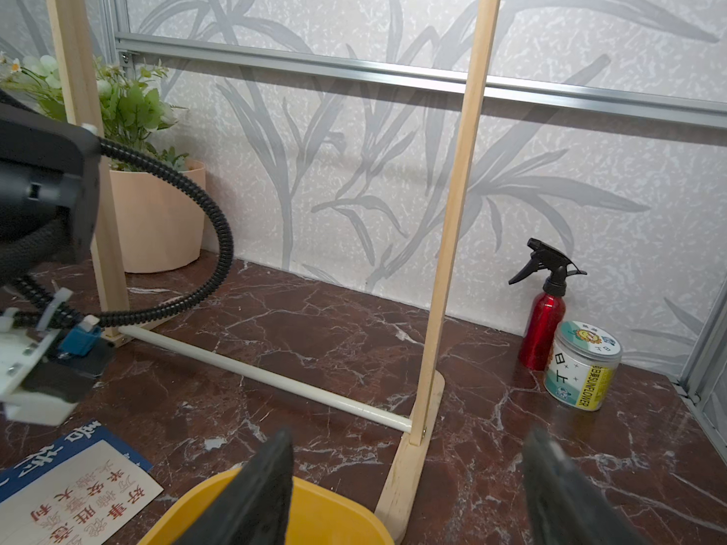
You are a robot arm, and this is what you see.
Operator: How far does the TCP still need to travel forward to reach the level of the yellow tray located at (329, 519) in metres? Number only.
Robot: 0.075
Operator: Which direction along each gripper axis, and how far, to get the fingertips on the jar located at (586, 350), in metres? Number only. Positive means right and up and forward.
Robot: [0.233, -0.214, 0.274]
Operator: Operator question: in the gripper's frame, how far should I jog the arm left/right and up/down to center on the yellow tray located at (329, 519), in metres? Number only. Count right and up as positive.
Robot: [-0.058, -0.189]
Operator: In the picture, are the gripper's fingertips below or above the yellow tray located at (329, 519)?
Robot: above
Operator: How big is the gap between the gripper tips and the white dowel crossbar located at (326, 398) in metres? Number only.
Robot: 0.326
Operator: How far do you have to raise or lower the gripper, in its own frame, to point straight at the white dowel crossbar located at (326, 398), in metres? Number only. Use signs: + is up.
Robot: -0.228
